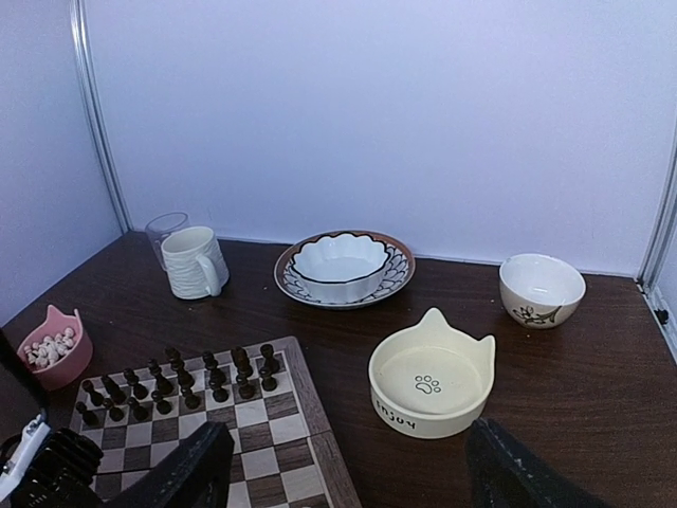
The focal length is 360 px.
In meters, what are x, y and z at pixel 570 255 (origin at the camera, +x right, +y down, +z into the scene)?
(0.392, 0.008, 0.537)

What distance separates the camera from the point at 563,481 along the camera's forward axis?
2.13 inches

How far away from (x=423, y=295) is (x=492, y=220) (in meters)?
0.180

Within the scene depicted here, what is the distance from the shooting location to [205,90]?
602mm

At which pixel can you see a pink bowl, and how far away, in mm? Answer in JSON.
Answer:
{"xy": [53, 347], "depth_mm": 389}

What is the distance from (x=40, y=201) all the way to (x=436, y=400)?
2.806 ft

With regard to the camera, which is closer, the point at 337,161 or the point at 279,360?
the point at 279,360

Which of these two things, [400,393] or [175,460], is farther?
[400,393]

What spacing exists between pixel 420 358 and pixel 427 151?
1.046 ft

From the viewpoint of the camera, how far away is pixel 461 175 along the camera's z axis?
539 millimetres

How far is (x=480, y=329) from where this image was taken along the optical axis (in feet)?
1.416

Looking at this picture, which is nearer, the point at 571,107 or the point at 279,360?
the point at 279,360

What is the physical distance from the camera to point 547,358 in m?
0.373

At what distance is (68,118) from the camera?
2.082ft

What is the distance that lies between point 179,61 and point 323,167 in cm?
36.6

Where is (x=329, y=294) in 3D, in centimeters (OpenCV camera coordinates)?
(-1.8, 5.7, 46.1)

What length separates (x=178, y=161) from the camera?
697 millimetres

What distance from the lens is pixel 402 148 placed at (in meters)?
0.550
